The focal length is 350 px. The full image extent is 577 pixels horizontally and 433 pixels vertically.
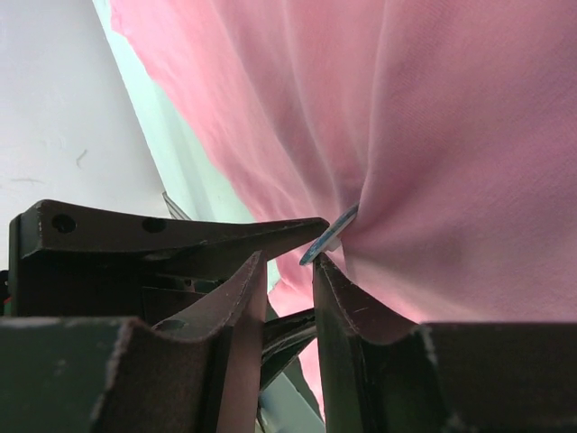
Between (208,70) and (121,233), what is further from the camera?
(208,70)

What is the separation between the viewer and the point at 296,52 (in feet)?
0.502

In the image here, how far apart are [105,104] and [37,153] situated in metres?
0.142

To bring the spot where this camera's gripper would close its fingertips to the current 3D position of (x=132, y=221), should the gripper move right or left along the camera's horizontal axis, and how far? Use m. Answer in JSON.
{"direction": "left", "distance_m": 0.065}

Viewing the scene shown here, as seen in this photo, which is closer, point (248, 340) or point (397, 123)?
point (248, 340)

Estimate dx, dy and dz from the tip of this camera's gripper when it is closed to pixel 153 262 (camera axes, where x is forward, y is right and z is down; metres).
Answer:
(0.001, -0.058, 0.002)

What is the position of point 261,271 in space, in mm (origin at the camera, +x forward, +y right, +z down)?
(122, -11, 18)

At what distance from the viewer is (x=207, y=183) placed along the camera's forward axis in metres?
0.397

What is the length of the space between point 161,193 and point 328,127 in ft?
2.124

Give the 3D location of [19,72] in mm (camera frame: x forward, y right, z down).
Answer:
(553, -433, -232)

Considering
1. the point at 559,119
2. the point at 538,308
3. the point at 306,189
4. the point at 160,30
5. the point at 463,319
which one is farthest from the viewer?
the point at 160,30

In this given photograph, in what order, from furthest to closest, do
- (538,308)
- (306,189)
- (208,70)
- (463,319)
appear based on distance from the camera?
(208,70) > (306,189) > (463,319) > (538,308)

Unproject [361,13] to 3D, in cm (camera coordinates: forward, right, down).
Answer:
(11.5, 2.3, -6.7)

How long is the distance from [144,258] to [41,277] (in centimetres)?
3.6

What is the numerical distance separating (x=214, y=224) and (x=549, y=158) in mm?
124

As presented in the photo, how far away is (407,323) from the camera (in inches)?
2.96

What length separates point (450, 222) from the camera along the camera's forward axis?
11.6 cm

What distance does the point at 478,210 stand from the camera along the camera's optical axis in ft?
0.348

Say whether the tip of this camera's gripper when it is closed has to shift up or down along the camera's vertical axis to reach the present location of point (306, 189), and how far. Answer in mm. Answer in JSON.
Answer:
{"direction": "up", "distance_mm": 33}

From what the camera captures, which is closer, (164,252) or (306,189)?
(164,252)

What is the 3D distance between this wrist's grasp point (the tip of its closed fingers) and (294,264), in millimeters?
96

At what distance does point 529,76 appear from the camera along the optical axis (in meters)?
0.081

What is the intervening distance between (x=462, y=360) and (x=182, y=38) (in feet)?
0.981

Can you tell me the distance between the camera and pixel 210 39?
226mm

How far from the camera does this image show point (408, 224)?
0.130m

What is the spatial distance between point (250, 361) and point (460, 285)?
78 millimetres

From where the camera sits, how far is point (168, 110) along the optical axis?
1.369 feet
